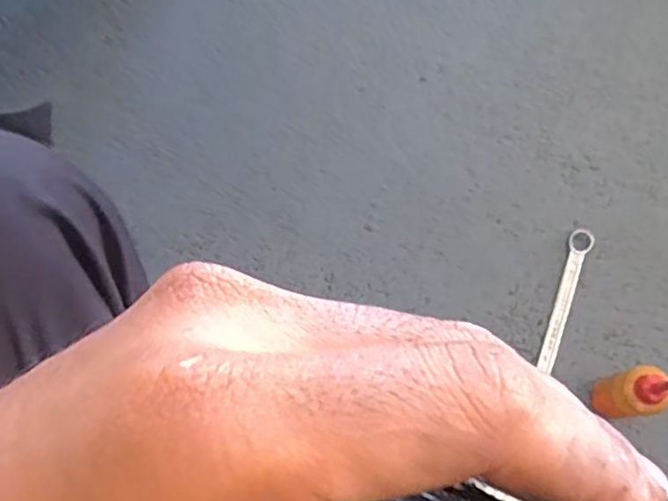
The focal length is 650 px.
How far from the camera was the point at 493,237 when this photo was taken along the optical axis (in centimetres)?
73.8

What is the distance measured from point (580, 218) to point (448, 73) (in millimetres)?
244

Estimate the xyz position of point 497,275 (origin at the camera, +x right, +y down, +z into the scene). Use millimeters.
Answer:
(185, 29, 724)

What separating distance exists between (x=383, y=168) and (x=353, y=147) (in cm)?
4.4

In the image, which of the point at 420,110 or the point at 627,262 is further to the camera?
the point at 420,110

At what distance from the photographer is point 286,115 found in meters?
0.79

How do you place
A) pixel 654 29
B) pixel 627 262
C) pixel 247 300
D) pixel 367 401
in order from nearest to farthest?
1. pixel 367 401
2. pixel 247 300
3. pixel 627 262
4. pixel 654 29

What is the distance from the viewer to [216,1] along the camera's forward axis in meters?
0.87

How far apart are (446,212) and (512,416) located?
0.67m

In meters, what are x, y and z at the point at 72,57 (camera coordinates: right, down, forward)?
(-0.321, -0.238, 0.828)

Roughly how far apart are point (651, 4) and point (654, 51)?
0.07 metres

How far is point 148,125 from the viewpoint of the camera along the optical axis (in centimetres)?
79.1

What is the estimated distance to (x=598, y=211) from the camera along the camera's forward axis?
726 mm

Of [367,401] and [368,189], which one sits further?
[368,189]

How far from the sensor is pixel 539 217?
73.7 cm

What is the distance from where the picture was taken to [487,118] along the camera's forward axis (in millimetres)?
786

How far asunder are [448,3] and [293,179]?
0.31 meters

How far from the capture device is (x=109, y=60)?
83.0 cm

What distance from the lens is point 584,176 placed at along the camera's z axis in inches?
29.17

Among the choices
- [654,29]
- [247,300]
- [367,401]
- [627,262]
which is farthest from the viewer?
[654,29]

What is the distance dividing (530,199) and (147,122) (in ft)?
1.52

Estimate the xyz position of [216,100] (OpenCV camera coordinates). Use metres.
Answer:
(-0.143, -0.184, 0.808)

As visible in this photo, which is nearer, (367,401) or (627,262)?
(367,401)
